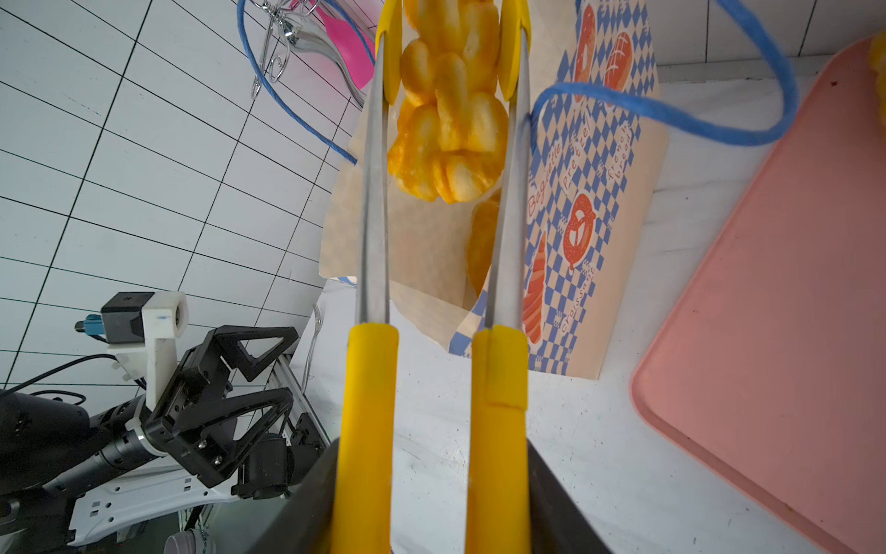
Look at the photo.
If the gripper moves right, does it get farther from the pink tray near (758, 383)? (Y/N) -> N
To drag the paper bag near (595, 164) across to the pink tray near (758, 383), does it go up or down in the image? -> Down
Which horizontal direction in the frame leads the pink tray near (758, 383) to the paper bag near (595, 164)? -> Left
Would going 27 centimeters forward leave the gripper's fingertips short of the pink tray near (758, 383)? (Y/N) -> N
